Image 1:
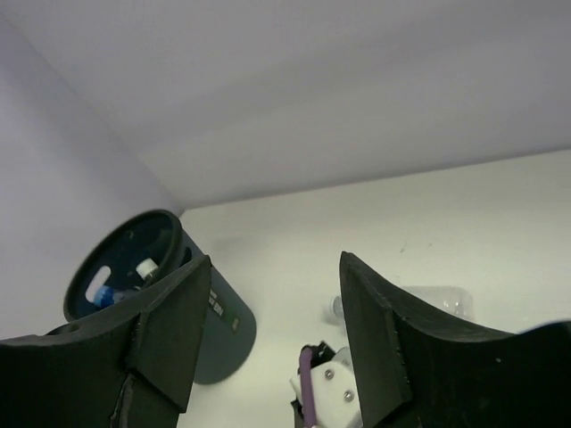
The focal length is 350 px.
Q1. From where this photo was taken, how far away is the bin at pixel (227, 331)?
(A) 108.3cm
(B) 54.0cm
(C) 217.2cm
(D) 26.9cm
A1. (B) 54.0cm

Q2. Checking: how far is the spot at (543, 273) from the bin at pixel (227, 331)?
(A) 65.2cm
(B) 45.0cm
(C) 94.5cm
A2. (B) 45.0cm

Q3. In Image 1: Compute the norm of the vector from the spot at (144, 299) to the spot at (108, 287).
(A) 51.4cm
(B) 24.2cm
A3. (A) 51.4cm

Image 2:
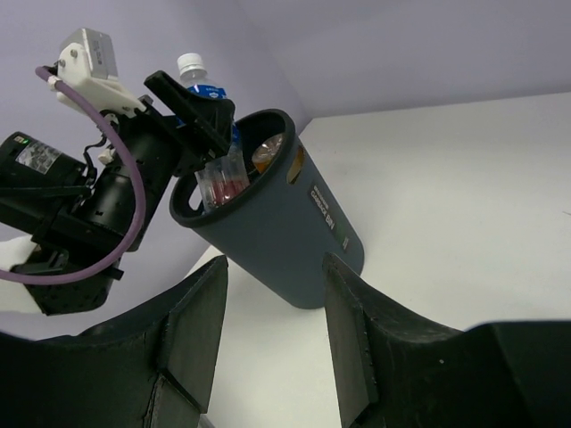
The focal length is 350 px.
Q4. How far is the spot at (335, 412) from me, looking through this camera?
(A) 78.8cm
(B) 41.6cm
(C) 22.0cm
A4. (B) 41.6cm

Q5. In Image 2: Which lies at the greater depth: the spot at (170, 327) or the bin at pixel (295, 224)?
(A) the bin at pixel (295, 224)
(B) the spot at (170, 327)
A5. (A) the bin at pixel (295, 224)

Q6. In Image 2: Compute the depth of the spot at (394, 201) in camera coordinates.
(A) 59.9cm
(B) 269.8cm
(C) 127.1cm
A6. (A) 59.9cm

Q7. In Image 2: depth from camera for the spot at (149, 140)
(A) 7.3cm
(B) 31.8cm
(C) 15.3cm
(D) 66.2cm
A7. (B) 31.8cm

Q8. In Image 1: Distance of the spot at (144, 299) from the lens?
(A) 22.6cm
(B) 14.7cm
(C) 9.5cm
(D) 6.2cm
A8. (C) 9.5cm

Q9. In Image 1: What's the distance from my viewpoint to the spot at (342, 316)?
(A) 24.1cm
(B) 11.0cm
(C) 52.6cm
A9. (C) 52.6cm

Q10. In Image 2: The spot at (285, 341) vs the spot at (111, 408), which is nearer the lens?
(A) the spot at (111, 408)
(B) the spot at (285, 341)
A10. (A) the spot at (111, 408)

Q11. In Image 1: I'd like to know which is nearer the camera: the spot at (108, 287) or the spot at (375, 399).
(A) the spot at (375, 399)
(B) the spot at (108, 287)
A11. (A) the spot at (375, 399)

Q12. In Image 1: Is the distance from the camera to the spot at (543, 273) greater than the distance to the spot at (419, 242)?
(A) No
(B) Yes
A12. (A) No

